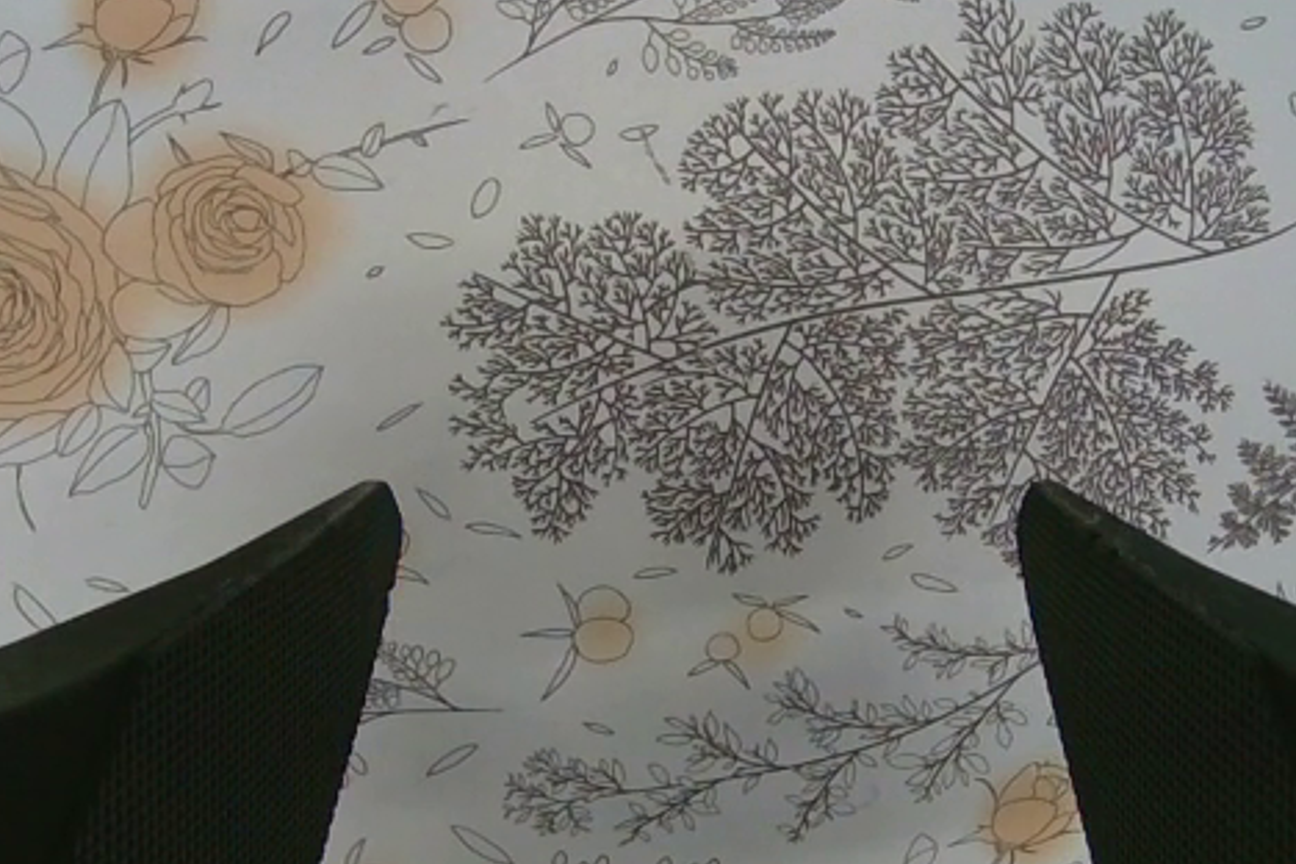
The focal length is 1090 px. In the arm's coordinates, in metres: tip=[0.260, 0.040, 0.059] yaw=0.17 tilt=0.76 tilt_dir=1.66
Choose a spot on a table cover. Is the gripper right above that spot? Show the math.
Table cover: pixel (743, 26)
Going straight down, the gripper lands at: (688, 442)
Gap right in the picture ≈ 0.010 m
Gap up in the picture ≈ 0.073 m
Picture right, in the arm's axes = (cos(yaw), sin(yaw)) = (cos(0.17), sin(0.17)) = (0.986, 0.169)
Picture up, in the arm's axes = (-sin(yaw), cos(yaw)) = (-0.169, 0.986)
Move = gap right * picture right + gap up * picture up = 0.010 * (0.986, 0.169) + 0.073 * (-0.169, 0.986) = (-0.002, 0.074) m
Target = tip + move = (0.260, 0.040) + (-0.002, 0.074) = (0.258, 0.114) m
Distance to move = sqrt((-0.002)^2 + 0.074^2) = 0.074 m
Lined up (within 0.02 m)? 0.074 >= 0.02, so no
